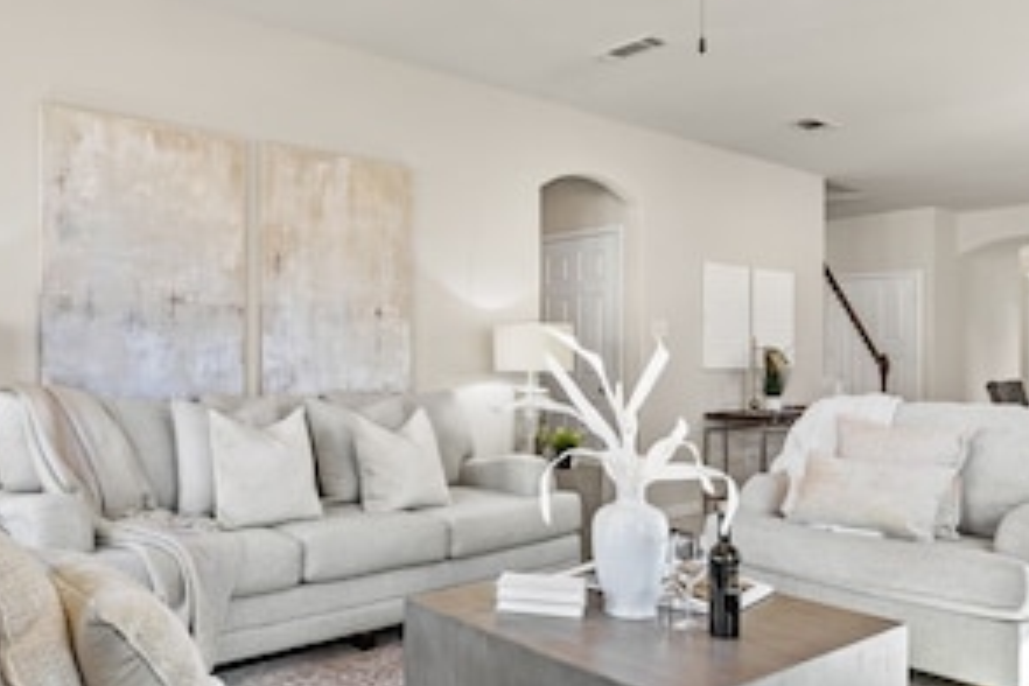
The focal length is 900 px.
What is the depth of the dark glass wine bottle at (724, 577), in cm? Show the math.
Edge pixels: (722, 514), (725, 639)
Actual size ≈ 31.7 cm
Size in the image = √((725 − 722)² + (639 − 514)²) = 125 px
Distance = focal length × actual size ÷ size in the image = 900 × 31.7 ÷ 125 = 228.2 cm
